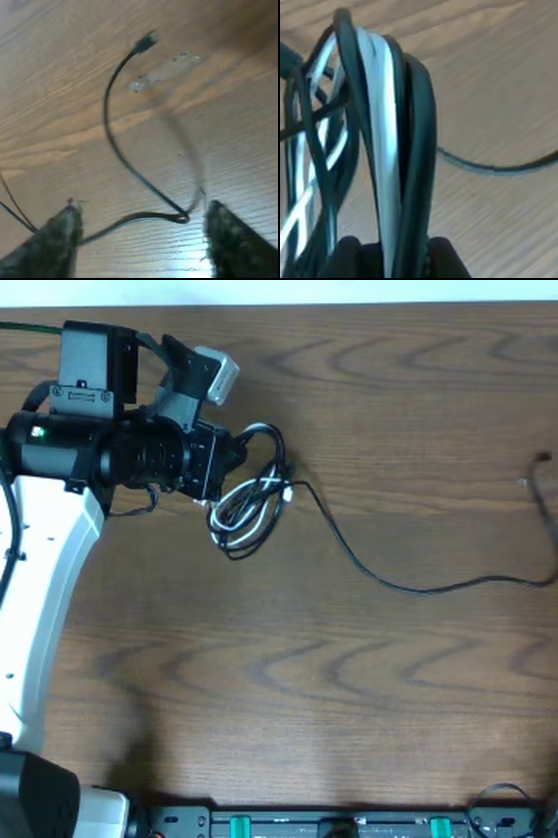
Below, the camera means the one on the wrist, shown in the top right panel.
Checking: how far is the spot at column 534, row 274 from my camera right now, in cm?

roughly 38.9 cm

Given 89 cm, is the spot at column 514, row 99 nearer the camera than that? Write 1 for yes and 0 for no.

1

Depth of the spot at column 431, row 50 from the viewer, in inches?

roughly 14.9 in

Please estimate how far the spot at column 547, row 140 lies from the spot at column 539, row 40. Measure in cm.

roughly 8.1 cm

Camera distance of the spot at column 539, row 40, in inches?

roughly 16.5 in

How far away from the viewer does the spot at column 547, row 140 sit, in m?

roughly 0.408 m

